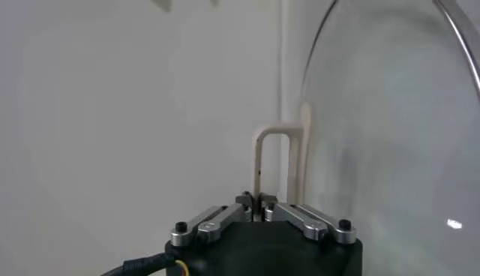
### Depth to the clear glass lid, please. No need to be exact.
about 16cm

